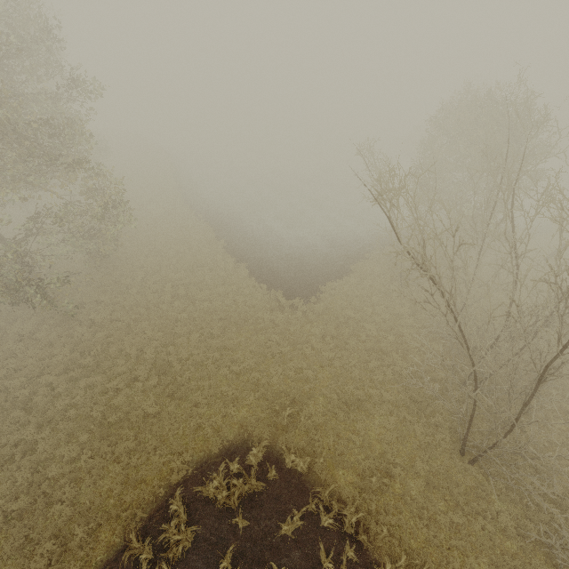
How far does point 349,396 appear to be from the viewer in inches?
563

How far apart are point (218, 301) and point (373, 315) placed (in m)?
10.3

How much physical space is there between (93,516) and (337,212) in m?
28.7

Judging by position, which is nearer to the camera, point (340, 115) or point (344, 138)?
point (344, 138)

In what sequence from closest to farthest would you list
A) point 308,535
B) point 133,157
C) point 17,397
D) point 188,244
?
1. point 308,535
2. point 17,397
3. point 188,244
4. point 133,157

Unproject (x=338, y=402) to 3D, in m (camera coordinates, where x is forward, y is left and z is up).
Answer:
(13.48, -2.55, -5.58)

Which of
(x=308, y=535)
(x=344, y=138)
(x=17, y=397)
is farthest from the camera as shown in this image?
(x=344, y=138)

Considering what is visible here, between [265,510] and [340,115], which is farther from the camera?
[340,115]

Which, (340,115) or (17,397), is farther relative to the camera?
(340,115)

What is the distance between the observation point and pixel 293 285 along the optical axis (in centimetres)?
2084

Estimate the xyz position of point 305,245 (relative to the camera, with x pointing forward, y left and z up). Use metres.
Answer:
(25.09, -1.84, 3.41)

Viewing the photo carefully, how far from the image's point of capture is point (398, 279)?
67.8 ft

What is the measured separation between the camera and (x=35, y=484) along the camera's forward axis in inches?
434

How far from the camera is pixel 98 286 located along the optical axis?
66.5ft

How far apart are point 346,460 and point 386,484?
1706 millimetres

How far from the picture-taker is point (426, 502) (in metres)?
10.9

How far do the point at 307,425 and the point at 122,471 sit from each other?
304 inches

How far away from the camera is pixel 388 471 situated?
11.6 metres

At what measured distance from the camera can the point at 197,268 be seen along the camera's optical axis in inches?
859

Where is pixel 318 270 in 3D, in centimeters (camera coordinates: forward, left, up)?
(2228, -268, 108)

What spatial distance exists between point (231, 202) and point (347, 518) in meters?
29.0

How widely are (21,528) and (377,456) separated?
13.6 meters
